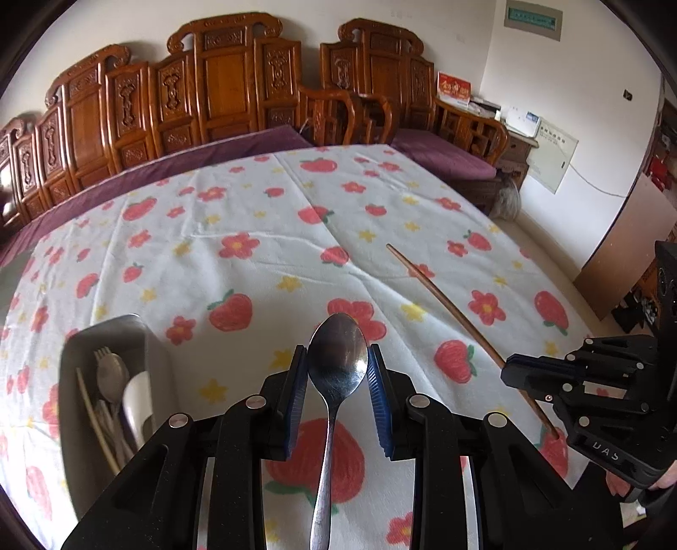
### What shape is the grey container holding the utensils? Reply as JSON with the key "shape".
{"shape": "rectangular with rounded corners"}

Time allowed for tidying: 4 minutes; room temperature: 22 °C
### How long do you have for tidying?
4 minutes

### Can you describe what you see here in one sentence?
My gripper is at a spoon above a table with a strawberry-and-flower cloth, with a grey utensil box, a lone chopstick, another gripper and carved wooden seats also in view.

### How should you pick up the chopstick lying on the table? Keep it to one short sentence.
Grip it gently near the middle so it stays balanced and doesn't roll.

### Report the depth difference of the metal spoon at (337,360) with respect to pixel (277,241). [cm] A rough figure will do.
-21 cm.

